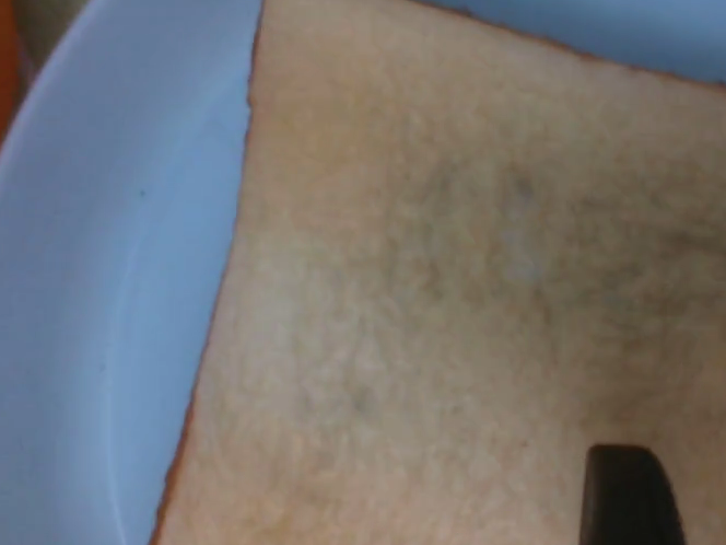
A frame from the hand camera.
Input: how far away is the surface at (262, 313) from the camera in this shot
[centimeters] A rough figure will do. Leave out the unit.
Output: 13
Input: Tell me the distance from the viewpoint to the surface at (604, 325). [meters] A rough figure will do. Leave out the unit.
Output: 0.12
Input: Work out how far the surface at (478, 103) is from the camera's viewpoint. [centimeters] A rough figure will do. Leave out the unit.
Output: 12
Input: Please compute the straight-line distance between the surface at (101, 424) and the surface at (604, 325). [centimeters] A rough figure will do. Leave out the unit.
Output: 8
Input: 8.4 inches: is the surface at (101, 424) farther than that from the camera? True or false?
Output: false
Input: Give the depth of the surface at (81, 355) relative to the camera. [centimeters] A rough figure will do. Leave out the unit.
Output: 15
